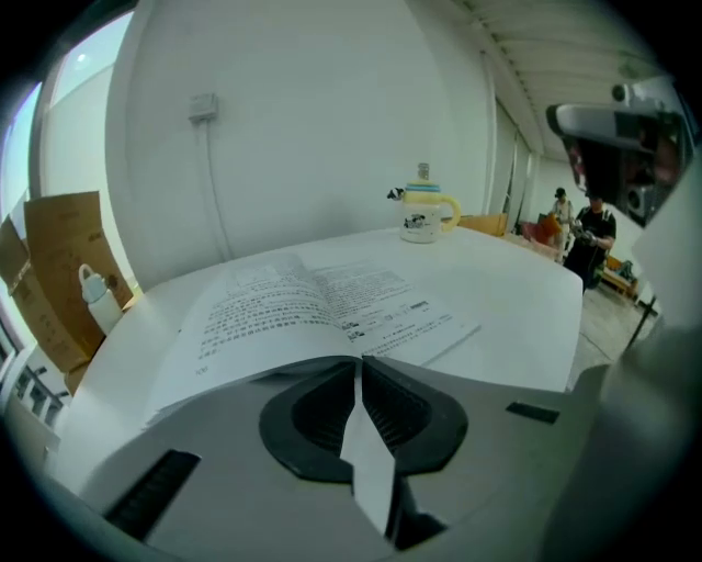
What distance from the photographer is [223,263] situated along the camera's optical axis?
1.412 ft

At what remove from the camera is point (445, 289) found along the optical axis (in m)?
0.259

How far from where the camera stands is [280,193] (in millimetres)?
499

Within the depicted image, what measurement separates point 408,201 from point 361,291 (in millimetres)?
295

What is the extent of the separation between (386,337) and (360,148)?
2.260 ft

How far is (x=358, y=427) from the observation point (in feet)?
0.360

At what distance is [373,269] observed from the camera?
1.094ft

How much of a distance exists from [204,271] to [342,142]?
64.2 cm

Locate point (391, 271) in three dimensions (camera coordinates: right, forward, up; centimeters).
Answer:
(7.4, 32.1, 1.6)

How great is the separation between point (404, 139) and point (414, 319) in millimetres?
824

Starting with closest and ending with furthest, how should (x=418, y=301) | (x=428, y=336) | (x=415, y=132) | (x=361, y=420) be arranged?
(x=361, y=420) → (x=428, y=336) → (x=418, y=301) → (x=415, y=132)

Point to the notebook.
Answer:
[307, 302]

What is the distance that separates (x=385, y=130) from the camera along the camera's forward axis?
55.6 centimetres

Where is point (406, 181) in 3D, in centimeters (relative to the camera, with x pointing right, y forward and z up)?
(25.7, 72.1, 48.0)

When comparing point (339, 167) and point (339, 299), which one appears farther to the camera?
point (339, 167)

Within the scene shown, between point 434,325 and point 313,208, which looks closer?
point 434,325

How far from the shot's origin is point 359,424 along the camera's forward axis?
4.43 inches

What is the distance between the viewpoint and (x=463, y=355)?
15.5 cm
